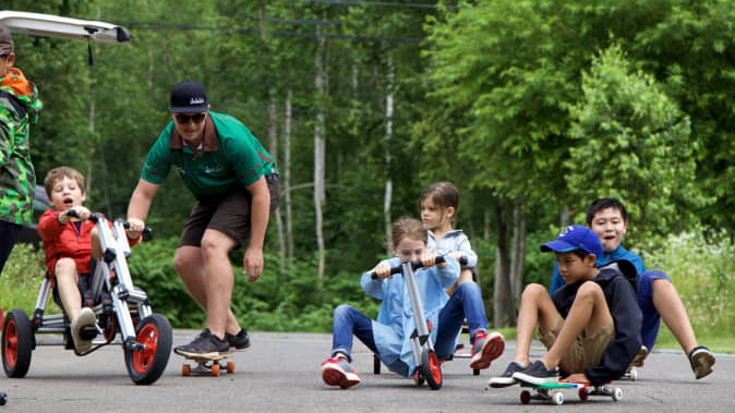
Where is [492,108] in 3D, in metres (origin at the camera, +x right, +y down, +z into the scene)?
(2.64, -2.07, 53.27)

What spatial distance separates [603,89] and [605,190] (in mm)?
2426

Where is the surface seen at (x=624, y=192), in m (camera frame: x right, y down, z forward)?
(4.06, -0.22, 39.83)

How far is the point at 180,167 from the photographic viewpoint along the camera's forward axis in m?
16.5

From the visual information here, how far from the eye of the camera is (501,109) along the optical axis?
5358 centimetres

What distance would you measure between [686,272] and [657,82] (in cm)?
1905

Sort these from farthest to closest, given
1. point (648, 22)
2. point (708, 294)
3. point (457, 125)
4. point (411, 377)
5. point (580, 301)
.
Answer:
1. point (457, 125)
2. point (648, 22)
3. point (708, 294)
4. point (411, 377)
5. point (580, 301)

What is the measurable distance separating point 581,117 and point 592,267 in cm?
2863

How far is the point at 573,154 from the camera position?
43.8m

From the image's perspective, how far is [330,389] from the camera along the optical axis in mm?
14855

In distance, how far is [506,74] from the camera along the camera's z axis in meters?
53.9

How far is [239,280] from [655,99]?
35119mm

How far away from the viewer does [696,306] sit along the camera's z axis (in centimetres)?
3314

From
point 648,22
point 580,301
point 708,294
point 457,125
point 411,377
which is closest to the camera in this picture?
point 580,301

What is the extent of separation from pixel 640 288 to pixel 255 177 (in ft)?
8.66

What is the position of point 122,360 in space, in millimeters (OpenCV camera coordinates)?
(-1988, 1248, 20480)

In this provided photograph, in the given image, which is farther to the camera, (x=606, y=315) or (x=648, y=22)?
(x=648, y=22)

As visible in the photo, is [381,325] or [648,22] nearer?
[381,325]

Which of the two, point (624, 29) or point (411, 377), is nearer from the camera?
point (411, 377)

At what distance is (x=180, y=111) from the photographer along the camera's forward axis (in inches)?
612

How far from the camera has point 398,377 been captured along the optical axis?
16986 mm

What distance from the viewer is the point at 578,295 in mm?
13192

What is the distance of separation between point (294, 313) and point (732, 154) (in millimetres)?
27914
